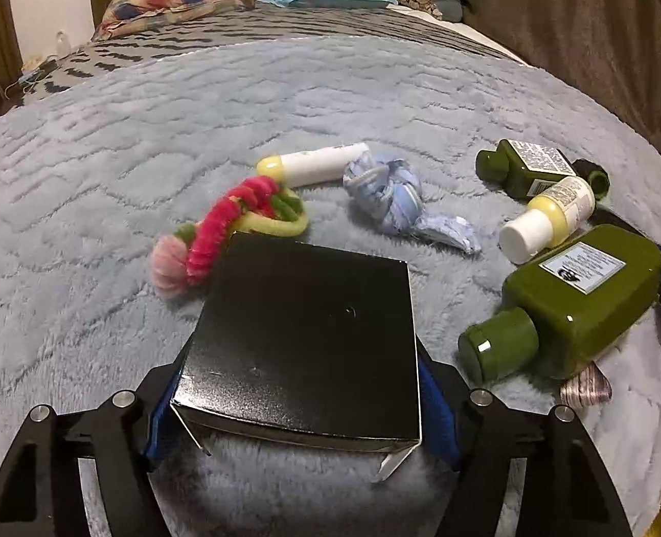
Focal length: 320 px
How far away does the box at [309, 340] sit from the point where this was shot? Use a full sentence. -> The distance between the lens and the box at [309, 340] is 9 cm.
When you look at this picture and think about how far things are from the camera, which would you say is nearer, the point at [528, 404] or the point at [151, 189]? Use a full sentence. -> The point at [528, 404] and the point at [151, 189] differ in depth, and the closer of them is the point at [528, 404].
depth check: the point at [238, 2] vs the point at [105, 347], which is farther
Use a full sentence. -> Between the point at [238, 2] and the point at [105, 347], the one lying at greater depth is the point at [238, 2].
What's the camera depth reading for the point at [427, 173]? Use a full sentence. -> The z-distance from the camera to the point at [427, 173] is 19 cm.
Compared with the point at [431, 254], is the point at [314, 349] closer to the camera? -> Yes.
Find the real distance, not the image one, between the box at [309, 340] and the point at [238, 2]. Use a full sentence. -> Measured in 3D, the distance from the box at [309, 340] to the point at [238, 2] is 136 cm.
